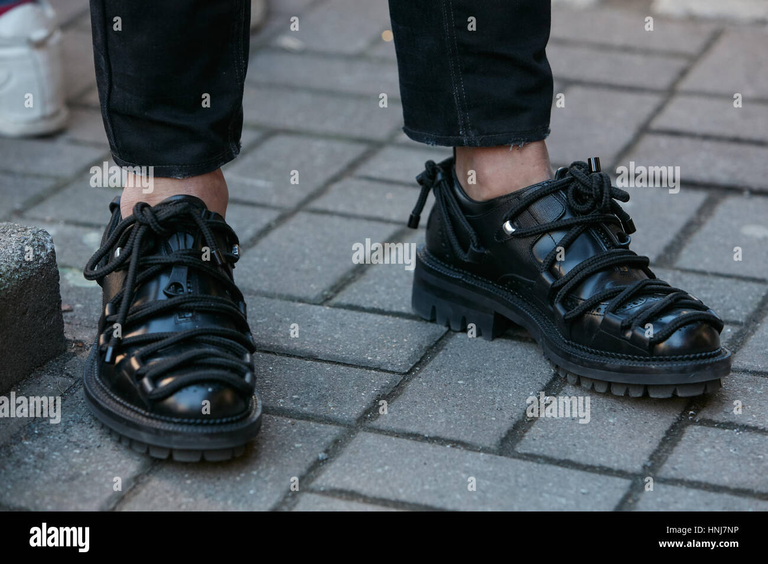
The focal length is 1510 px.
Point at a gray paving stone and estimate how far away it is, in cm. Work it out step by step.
Pixel: (455, 472)
Opposite edges: (329, 465), (621, 495)
Apparent span = √((621 - 329)² + (495 - 465)²) = 294 px
True span ≈ 22.8 cm
Distance from the camera = focal length · true span / apparent span = 1510 · 22.8 / 294 = 117.1 cm
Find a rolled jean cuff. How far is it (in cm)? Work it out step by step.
Pixel: (481, 139)
Opposite edges: (409, 137), (548, 134)
Apparent span = √((548 - 409)² + (137 - 134)²) = 139 px
True span ≈ 12.3 cm
Distance from the camera = focal length · true span / apparent span = 1510 · 12.3 / 139 = 133.6 cm
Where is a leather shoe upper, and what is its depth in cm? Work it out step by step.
Pixel: (173, 312)
Opposite edges: (151, 206), (194, 420)
Apparent span = √((194 - 151)² + (420 - 206)²) = 218 px
True span ≈ 17.6 cm
Distance from the camera = focal length · true span / apparent span = 1510 · 17.6 / 218 = 121.9 cm
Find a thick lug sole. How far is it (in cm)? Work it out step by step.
Pixel: (568, 356)
Opposite edges: (414, 282), (711, 390)
Apparent span = √((711 - 414)² + (390 - 282)²) = 316 px
True span ≈ 27.5 cm
Distance from the camera = focal length · true span / apparent span = 1510 · 27.5 / 316 = 131.4 cm
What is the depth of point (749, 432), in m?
1.233
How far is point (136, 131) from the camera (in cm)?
124.6
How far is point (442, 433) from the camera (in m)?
1.233
